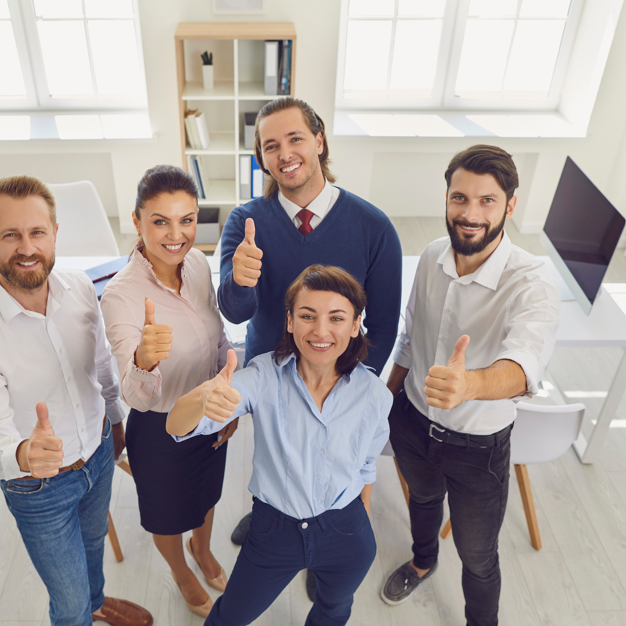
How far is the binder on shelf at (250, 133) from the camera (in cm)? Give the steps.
Opposite edges: (251, 112), (250, 149)
Real size ≈ 26.8 cm
Size in pixels = √((251 - 250)² + (149 - 112)²) = 37 px
Focal length ≈ 600 px
Distance = focal length × real size / size in pixels = 600 × 26.8 / 37 = 434.6 cm
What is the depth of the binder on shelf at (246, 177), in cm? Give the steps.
Opposite edges: (246, 155), (246, 200)
Real size ≈ 33.5 cm
Size in pixels = 200 - 155 = 45 px
Distance = focal length × real size / size in pixels = 600 × 33.5 / 45 = 446.7 cm
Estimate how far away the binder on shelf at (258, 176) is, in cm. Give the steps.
Opposite edges: (254, 154), (254, 198)
Real size ≈ 32.3 cm
Size in pixels = 198 - 154 = 44 px
Distance = focal length × real size / size in pixels = 600 × 32.3 / 44 = 440.5 cm
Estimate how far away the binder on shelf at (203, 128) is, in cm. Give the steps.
Opposite edges: (199, 112), (206, 149)
Real size ≈ 27.0 cm
Size in pixels = √((206 - 199)² + (149 - 112)²) = 38 px
Distance = focal length × real size / size in pixels = 600 × 27.0 / 38 = 426.3 cm
